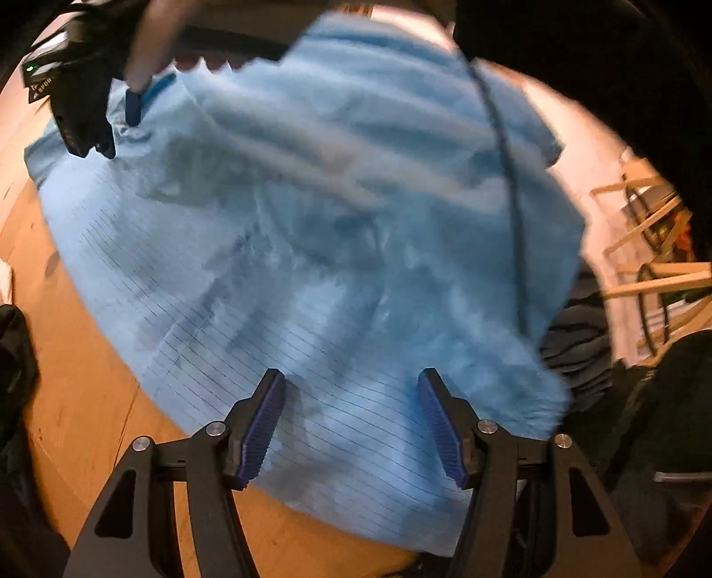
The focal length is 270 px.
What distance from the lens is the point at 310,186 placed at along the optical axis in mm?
147

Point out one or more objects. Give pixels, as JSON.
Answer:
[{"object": "thin dark cable", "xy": [507, 177]}, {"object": "light blue pinstriped thin-fabric garment", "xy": [311, 231]}, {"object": "round wooden table", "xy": [66, 337]}]

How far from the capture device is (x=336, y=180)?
0.477 ft
